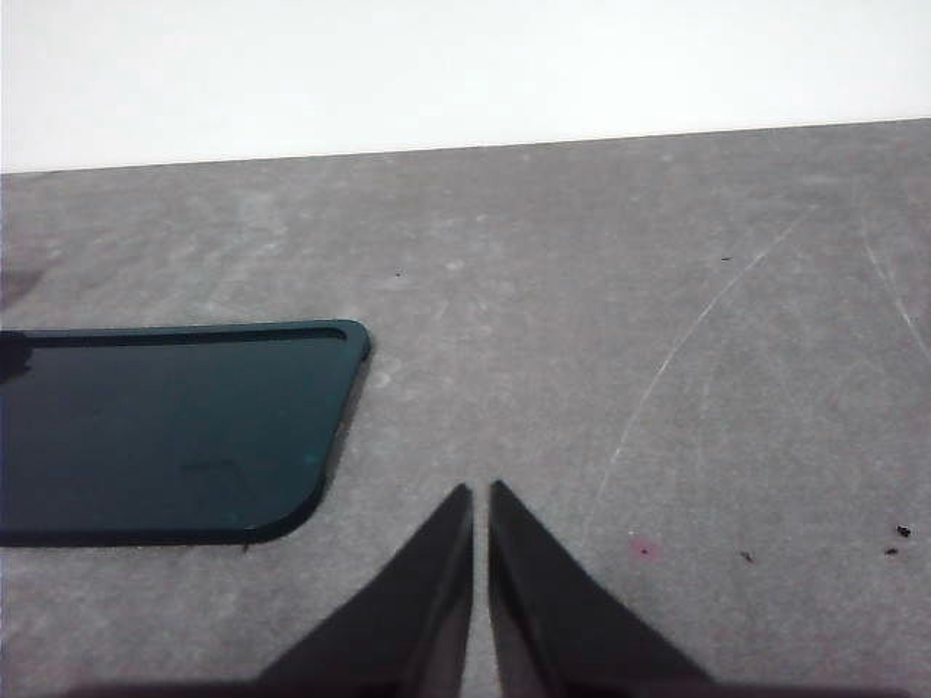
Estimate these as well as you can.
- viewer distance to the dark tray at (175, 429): 328 millimeters
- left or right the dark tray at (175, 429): Left
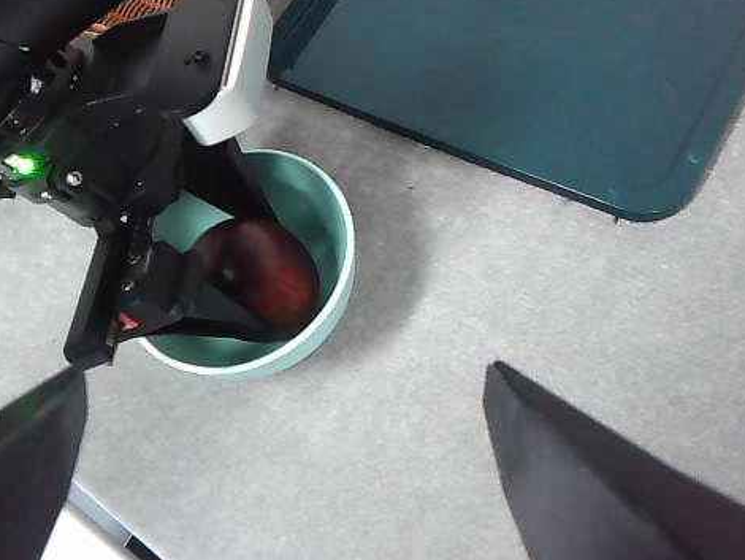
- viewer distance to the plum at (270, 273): 328 millimeters
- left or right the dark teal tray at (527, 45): Right
